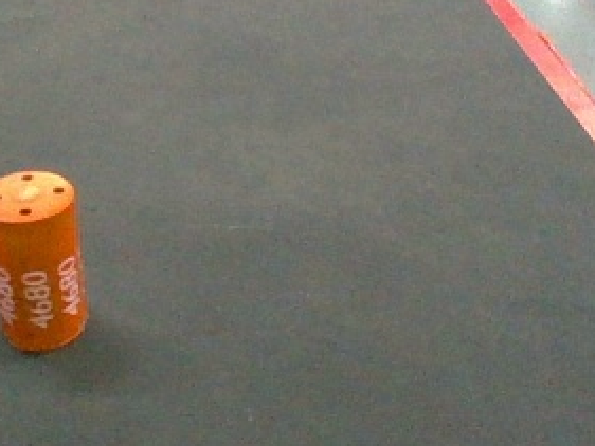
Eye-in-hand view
Is it more than 22 in from the camera to pixel <348, 389>? Return a boolean. -> false
Is it more than 32 in from the camera to the orange cap located at <34, 261>? Return a boolean. -> false
Is it more than 20 in from the camera to pixel <111, 415>? Return a boolean. -> false
Is it more than 8 in from the camera to pixel <1, 406>? Return a boolean. -> true
